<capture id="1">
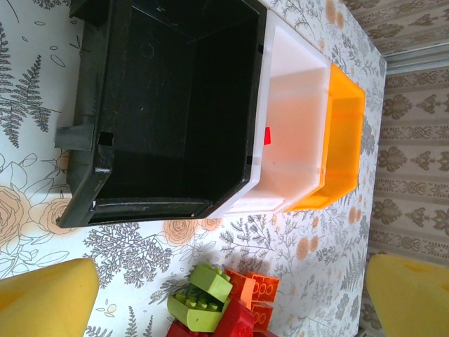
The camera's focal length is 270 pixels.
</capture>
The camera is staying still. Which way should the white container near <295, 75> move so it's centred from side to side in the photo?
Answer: left
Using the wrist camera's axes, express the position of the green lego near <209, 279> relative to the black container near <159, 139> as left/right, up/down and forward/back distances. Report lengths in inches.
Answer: right by 1.7, down by 5.3, forward by 1.0
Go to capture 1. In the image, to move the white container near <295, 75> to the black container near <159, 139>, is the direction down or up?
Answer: down
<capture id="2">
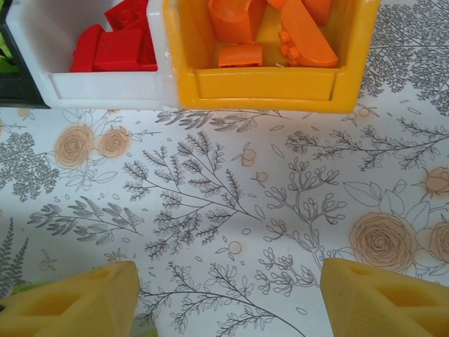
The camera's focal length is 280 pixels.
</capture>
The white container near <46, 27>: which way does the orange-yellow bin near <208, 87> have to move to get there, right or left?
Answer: left
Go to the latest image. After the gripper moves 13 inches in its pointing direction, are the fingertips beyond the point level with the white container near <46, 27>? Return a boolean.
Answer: true
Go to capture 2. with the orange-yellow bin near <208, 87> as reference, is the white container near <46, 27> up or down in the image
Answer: up
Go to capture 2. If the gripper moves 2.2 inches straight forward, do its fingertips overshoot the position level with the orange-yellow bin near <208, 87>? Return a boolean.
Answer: false
